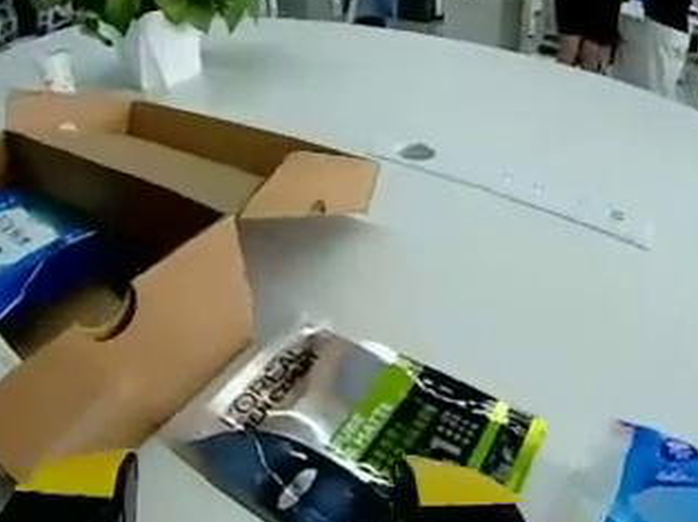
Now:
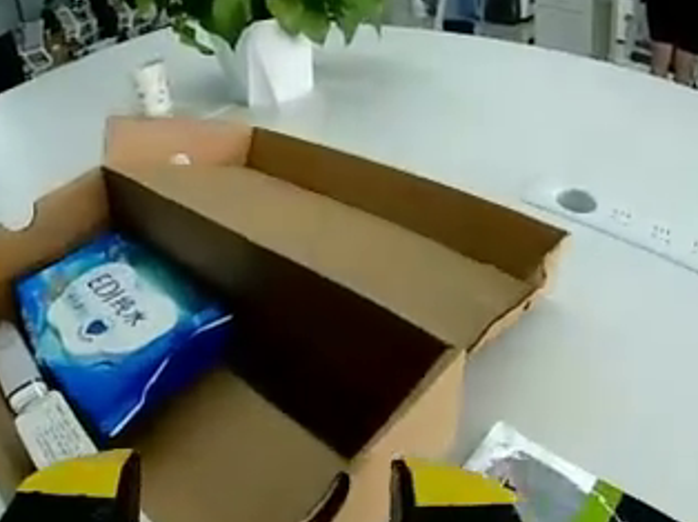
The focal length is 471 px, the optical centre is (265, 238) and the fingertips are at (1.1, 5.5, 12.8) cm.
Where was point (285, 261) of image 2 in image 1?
[126, 176]
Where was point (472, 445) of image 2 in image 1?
[284, 325]
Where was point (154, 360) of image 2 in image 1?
[32, 265]
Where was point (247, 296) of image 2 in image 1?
[106, 215]
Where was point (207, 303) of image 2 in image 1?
[79, 226]
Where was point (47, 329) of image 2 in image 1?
out of view
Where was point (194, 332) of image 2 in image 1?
[65, 244]
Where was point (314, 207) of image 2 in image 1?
[181, 159]
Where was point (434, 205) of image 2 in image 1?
[243, 143]
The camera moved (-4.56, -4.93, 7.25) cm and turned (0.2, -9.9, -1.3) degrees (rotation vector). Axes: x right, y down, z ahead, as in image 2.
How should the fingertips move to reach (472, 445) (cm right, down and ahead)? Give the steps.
Match in image 1: (284, 325)
Lens distortion: too large to triangulate
Estimated depth ≈ 20.7 cm
Right of the camera ≈ 10.6 cm
Down from the camera ≈ 10.6 cm
Offset = (right, down, depth) - fingertips = (10.6, 10.6, 20.7) - (1.1, 5.5, 12.8) = (9.5, 5.1, 7.9) cm
Would the fingertips close on that exact spot? no
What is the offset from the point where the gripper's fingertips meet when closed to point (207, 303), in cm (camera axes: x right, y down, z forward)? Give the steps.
Match in image 1: (79, 226)
Lens distortion: small
With the camera's turn undone = (79, 226) rotated by (-0.2, 9.9, 1.3) degrees = (168, 225)
Shift in y = 225 - 303 = -78 px
Pixels from centre = 225 - 238 = -13 px
Depth = (focal length · move down - pixels from centre · move ahead) / shift = (471 · (-4.93) - (-13) · 7.25) / (-78) = (-2322.03 - (-94.25)) / (-78) = -2227.78 / (-78) = 28.6 cm
Right of the camera = (x - centre x) · depth / focal length = (207 - 265) · 28.6 / 471 = -3.5 cm
Down from the camera = (y - centre y) · depth / focal length = (303 - 238) · 28.6 / 471 = 3.9 cm
Offset = (right, down, depth) - fingertips = (-3.5, 3.9, 28.6) - (1.1, 5.5, 12.8) = (-4.6, -1.6, 15.8) cm
Would the fingertips close on that exact spot? no
